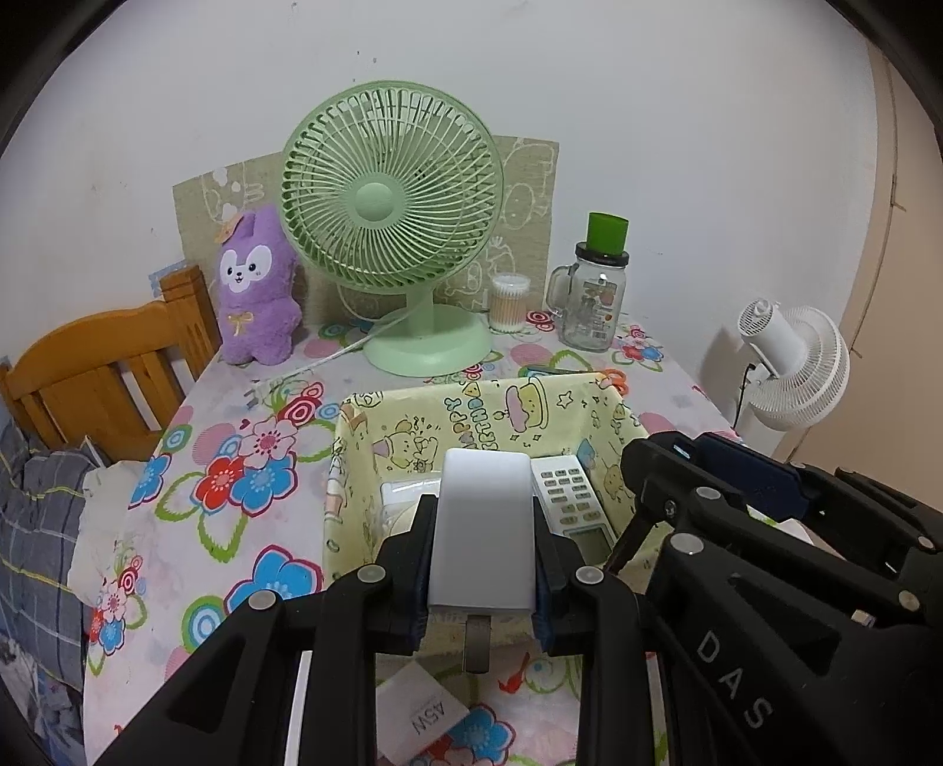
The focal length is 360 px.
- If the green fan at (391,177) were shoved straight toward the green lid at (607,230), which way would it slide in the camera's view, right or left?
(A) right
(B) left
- (A) right
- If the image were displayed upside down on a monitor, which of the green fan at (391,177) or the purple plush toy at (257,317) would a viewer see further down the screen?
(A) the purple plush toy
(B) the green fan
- (B) the green fan
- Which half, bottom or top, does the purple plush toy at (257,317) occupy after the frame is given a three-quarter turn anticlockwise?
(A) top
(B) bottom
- (A) top
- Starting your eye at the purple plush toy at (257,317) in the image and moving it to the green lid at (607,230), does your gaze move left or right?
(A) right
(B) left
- (A) right
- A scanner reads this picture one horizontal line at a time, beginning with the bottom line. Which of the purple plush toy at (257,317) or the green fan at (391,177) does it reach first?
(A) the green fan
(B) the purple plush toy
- (B) the purple plush toy
